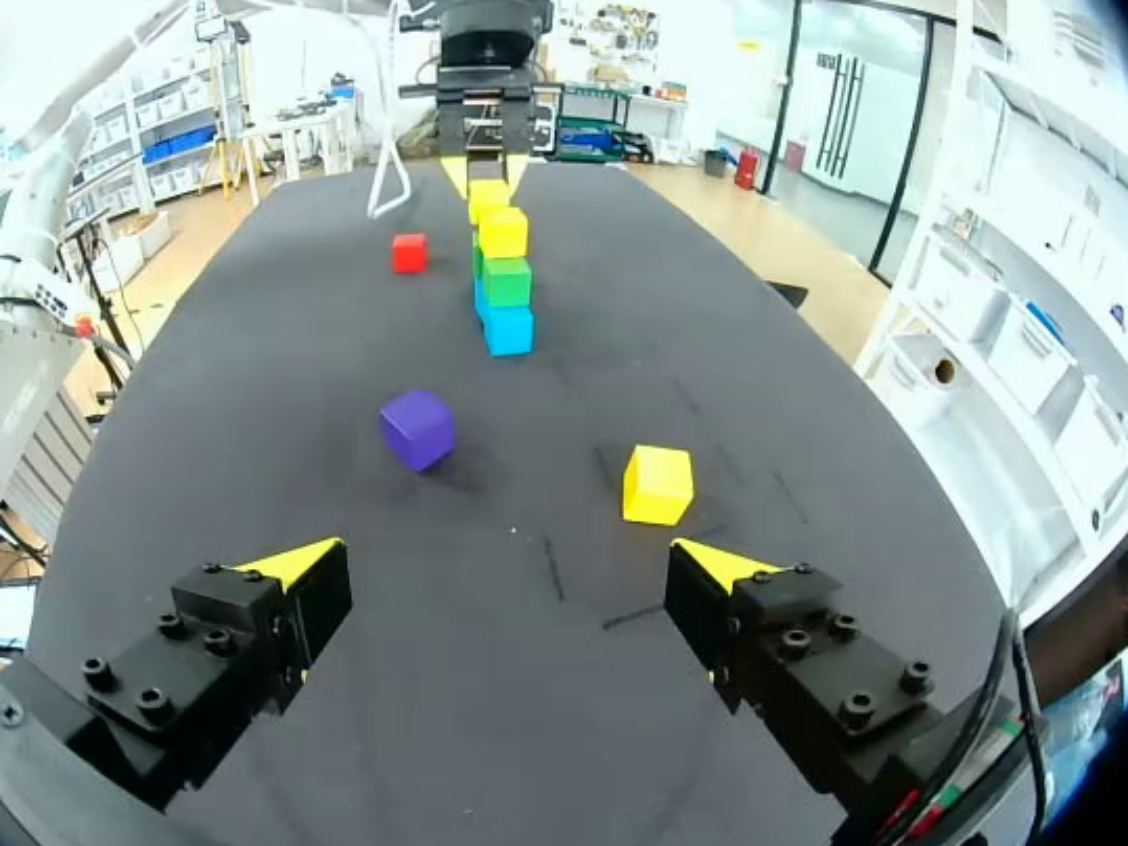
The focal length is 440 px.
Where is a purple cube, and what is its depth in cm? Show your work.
Location: (415, 421)
Edges: (400, 398), (440, 459)
Size in pixels = √((440 − 400)² + (459 − 398)²) = 73 px
Physical size ≈ 4.1 cm
Depth = focal length × physical size / size in pixels = 440 × 4.1 / 73 = 24.7 cm
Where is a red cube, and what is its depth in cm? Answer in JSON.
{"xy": [411, 248], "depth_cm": 40.1}
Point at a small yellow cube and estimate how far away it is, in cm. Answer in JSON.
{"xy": [484, 191], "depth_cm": 32.9}
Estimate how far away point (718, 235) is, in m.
2.508
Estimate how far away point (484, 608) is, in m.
0.185
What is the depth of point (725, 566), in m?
0.083
